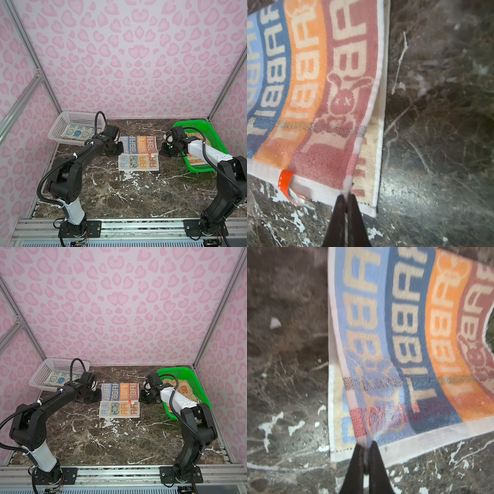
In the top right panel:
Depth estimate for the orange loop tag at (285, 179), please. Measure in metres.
About 0.110 metres from the camera.
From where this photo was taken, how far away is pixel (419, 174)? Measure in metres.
0.156 metres.
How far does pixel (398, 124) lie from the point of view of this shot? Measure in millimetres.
It's roughly 155 millimetres from the lens.
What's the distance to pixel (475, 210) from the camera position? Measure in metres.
Maybe 0.145 metres.
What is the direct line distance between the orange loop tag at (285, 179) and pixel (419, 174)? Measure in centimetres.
Looks like 13.2 centimetres.
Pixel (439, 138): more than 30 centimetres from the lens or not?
no
